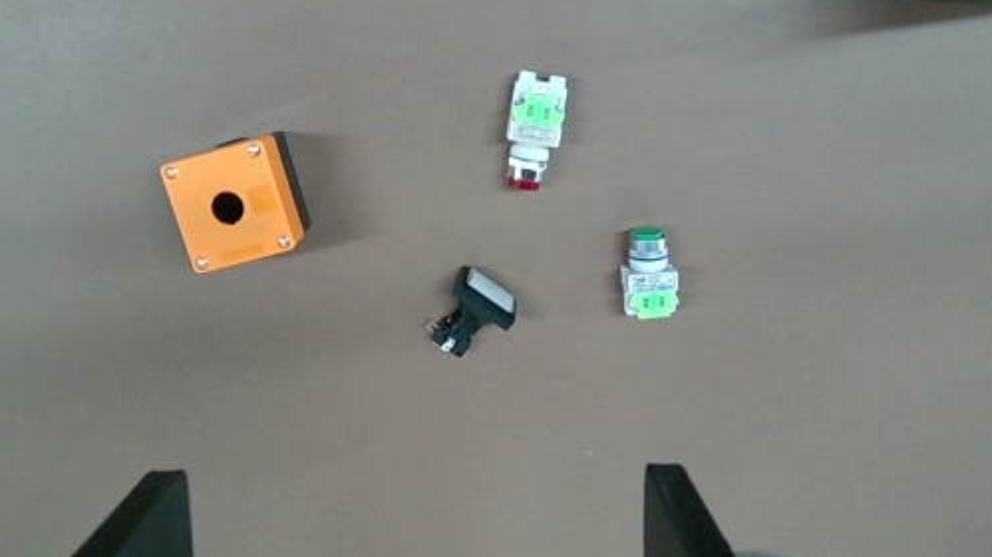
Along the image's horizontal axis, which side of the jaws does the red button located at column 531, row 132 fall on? Right
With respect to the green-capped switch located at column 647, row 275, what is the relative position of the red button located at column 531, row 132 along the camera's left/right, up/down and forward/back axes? Left by 8.6cm, up by 10.2cm, back by 2.2cm
